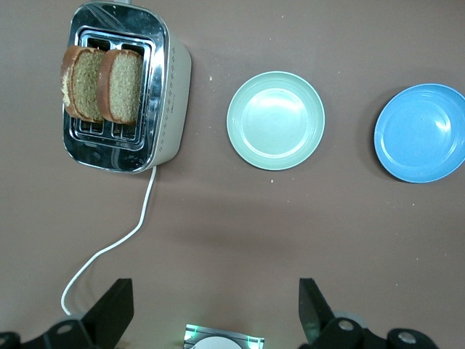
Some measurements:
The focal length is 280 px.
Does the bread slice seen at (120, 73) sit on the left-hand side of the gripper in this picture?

Yes

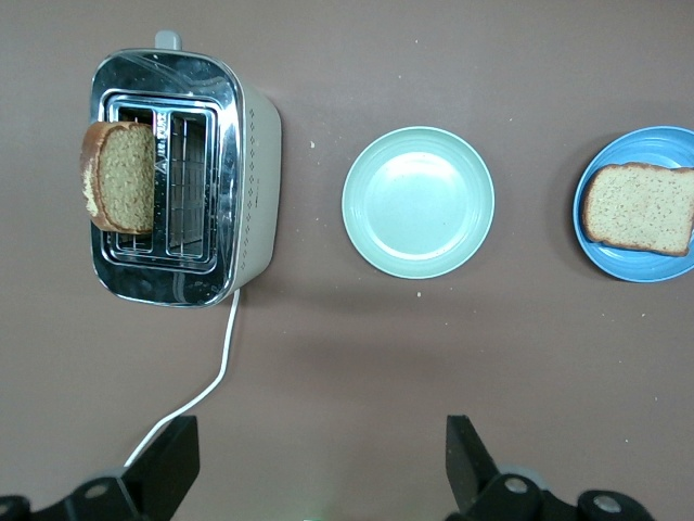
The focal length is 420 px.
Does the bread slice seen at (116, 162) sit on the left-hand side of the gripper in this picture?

Yes

